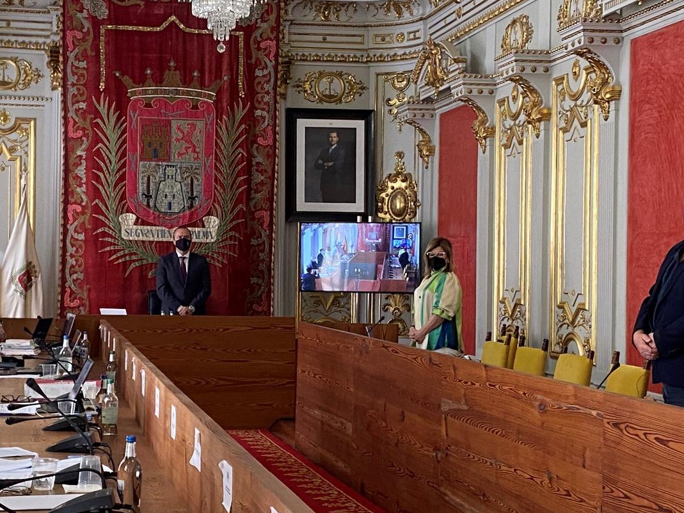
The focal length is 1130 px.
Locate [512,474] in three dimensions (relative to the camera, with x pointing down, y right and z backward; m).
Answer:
(0.71, 0.55, -3.69)

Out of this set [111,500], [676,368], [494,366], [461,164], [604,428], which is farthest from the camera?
[461,164]

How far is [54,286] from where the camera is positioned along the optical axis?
36.4 ft

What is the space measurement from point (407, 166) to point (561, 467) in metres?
8.55

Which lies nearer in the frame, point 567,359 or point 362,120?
point 567,359

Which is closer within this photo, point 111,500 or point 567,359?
point 111,500

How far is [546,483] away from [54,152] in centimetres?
868

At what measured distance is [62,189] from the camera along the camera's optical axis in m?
11.0

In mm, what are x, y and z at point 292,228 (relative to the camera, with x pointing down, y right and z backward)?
(-296, -524, -11740)

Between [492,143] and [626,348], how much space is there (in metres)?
2.93

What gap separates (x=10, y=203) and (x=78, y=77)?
1446 millimetres

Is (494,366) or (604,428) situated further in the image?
(494,366)

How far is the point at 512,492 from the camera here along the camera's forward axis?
12.1ft

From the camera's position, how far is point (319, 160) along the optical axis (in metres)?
11.8

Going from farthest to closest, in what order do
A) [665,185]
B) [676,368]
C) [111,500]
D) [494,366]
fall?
[665,185] > [676,368] > [494,366] > [111,500]

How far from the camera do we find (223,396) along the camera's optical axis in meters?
8.03

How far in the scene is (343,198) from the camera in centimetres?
1184

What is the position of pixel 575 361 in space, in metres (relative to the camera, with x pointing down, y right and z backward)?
(0.52, 1.15, -5.69)

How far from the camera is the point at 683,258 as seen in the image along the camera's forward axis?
503 cm

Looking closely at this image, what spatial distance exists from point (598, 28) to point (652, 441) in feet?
17.0

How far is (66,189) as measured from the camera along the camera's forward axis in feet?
36.1

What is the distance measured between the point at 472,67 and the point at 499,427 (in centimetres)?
696

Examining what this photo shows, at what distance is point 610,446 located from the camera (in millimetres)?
3122
